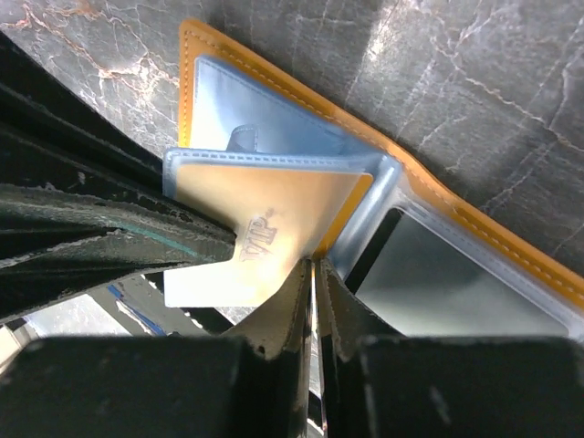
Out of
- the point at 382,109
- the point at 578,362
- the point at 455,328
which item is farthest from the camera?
the point at 455,328

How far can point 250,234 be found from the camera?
12.6cm

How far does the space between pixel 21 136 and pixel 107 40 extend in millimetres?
103

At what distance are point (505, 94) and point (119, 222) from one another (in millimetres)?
96

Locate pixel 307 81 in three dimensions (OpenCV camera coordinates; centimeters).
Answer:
(0.5, -4.1, 11.7)

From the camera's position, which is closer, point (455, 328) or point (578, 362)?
point (578, 362)

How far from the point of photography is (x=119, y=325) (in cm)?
37.0

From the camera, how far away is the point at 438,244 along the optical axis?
0.117m

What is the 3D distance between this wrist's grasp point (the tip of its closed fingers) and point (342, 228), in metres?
0.024

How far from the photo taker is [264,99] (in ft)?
0.417

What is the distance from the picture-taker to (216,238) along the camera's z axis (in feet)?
0.385

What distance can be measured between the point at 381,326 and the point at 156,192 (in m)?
0.064

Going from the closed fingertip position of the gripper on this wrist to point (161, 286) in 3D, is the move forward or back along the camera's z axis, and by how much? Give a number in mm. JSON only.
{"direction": "forward", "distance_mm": 124}

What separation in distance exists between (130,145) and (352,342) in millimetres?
73

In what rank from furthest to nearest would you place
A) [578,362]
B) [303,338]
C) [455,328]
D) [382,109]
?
[455,328], [382,109], [303,338], [578,362]

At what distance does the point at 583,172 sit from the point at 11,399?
0.107 meters

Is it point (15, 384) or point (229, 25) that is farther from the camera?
point (229, 25)

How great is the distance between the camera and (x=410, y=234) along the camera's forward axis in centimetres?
12.1

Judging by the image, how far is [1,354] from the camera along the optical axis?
118.87 inches

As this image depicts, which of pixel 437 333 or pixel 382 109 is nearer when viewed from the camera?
pixel 382 109

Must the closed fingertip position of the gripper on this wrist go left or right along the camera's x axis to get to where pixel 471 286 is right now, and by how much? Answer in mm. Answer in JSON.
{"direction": "right", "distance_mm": 46}

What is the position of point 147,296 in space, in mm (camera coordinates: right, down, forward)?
(-106, 57, 296)

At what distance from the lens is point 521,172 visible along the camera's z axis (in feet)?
0.308

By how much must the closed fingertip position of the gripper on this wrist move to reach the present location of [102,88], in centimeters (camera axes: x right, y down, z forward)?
(-9.4, -7.7, 3.5)

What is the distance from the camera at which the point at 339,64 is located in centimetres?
10.8

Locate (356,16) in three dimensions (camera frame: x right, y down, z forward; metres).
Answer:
(0.016, -0.051, 0.098)

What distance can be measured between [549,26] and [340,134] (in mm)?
57
